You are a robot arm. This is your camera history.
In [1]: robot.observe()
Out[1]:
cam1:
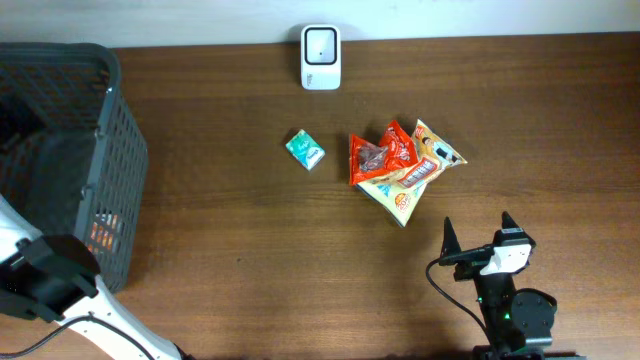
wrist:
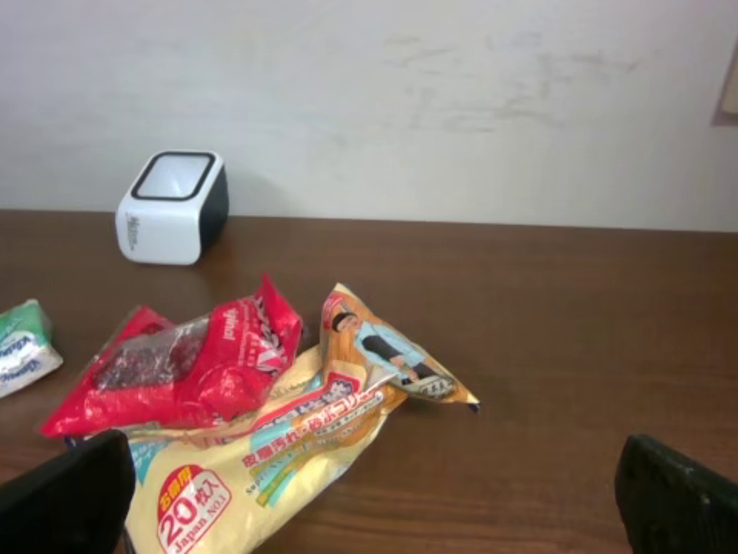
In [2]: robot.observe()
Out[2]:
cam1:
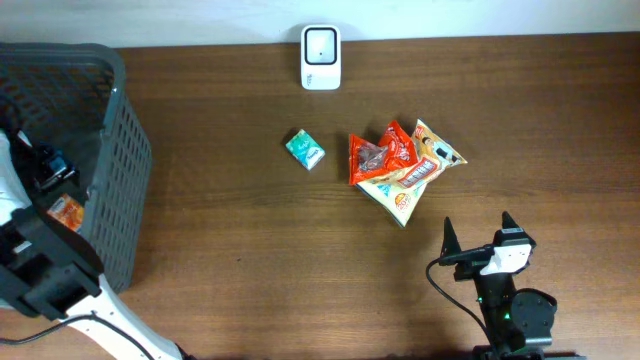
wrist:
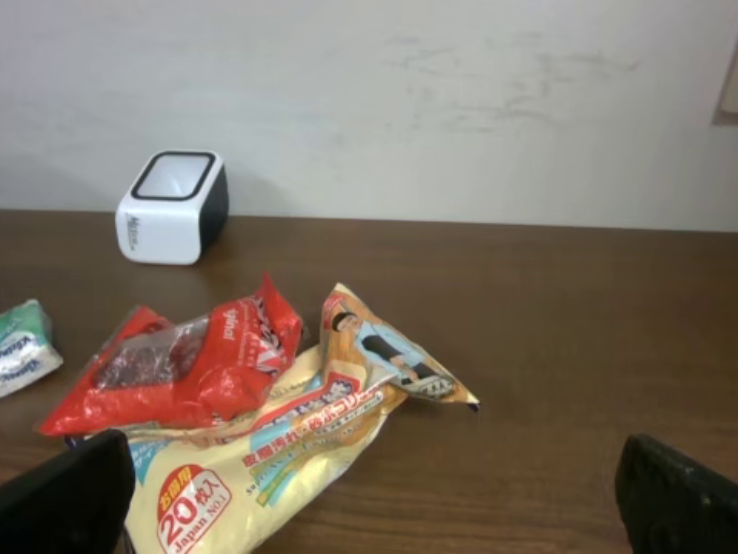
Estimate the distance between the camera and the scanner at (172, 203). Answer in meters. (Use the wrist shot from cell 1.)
0.501 metres
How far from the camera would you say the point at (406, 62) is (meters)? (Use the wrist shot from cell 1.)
0.534 metres
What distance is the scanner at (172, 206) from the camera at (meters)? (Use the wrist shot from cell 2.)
0.498 metres
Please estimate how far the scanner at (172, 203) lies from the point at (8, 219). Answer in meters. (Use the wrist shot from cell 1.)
0.295 metres
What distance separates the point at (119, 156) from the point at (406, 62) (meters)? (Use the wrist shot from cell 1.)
0.369 metres
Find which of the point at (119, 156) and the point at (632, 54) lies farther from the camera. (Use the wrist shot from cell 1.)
The point at (119, 156)
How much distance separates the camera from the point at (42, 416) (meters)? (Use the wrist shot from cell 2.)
0.338 metres
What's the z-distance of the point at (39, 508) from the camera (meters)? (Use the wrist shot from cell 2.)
0.070 metres
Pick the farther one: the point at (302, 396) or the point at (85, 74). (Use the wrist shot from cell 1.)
The point at (85, 74)
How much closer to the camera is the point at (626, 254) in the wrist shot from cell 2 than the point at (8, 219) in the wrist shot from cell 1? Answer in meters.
0.088 metres
